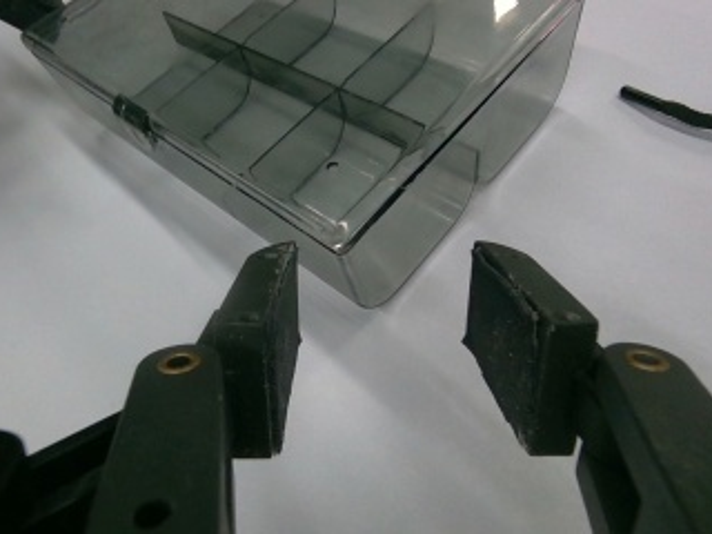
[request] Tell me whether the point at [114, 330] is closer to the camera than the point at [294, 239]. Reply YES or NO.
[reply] NO.
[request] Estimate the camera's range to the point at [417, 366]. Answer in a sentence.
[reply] The range from the camera to the point at [417, 366] is 15 centimeters.
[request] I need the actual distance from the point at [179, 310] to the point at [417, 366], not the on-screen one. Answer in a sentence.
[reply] The segment joining the point at [179, 310] and the point at [417, 366] has a length of 9 centimeters.
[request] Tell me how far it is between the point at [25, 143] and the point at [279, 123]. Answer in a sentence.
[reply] As the crow flies, the point at [25, 143] to the point at [279, 123] is 15 centimeters.
